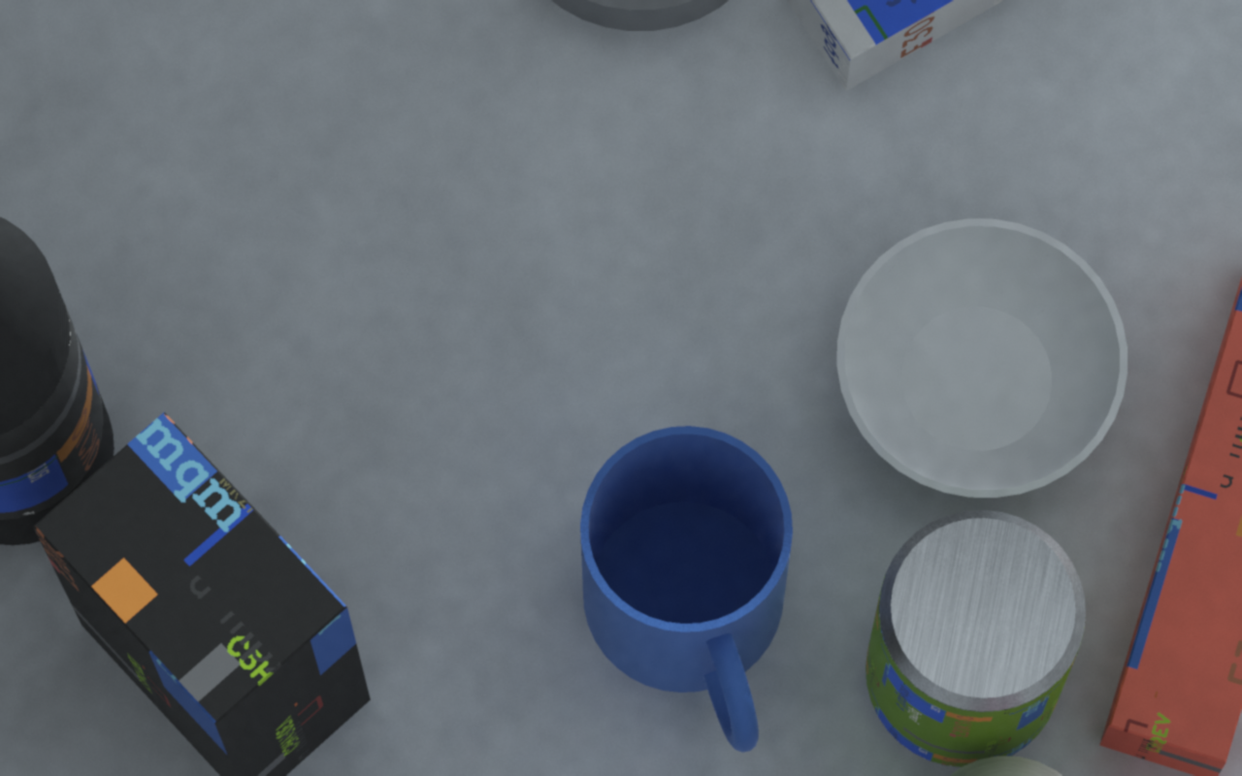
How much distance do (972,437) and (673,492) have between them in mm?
119

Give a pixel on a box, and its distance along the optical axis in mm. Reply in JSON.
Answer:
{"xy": [206, 606], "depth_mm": 1660}

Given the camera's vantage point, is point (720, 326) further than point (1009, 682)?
Yes

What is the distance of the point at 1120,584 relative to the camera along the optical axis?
5.975 feet

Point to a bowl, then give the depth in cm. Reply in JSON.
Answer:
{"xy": [982, 358], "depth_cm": 184.2}

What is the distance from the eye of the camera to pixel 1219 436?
1799 mm

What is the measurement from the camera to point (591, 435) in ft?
6.03

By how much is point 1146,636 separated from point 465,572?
10.23 inches

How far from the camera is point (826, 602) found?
1820 mm

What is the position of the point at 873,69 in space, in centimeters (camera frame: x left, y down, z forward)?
(-9.9, -12.5, 186.9)

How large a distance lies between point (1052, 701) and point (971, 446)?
128 millimetres

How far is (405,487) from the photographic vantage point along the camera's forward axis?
1832 mm

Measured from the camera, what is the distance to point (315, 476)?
183.4 centimetres

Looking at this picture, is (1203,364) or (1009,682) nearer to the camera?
(1009,682)

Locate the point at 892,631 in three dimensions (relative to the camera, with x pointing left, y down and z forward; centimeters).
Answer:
(-9.7, 8.7, 170.5)

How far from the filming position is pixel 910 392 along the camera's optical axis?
72.36 inches

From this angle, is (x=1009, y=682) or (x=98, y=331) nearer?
(x=1009, y=682)

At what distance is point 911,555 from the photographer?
5.615 ft

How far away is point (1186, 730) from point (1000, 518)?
0.394 ft
